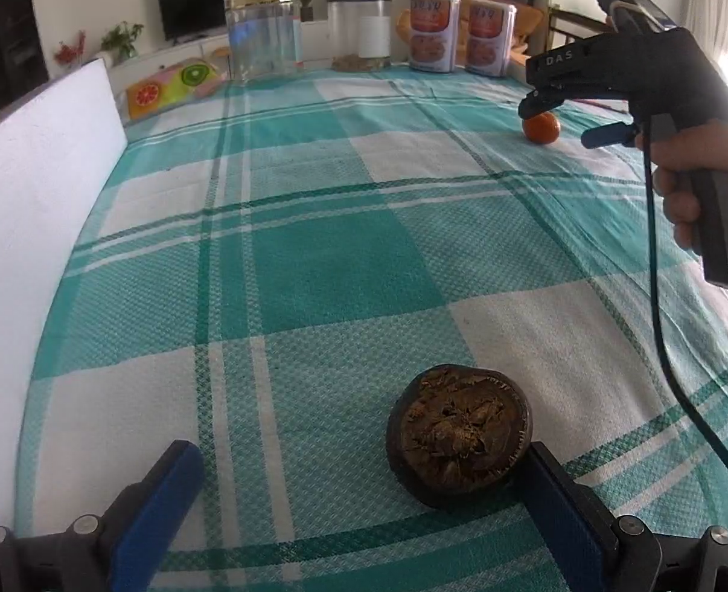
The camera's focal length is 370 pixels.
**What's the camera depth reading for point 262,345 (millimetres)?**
136

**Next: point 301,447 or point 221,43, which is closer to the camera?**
point 301,447

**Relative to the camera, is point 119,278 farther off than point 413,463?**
yes

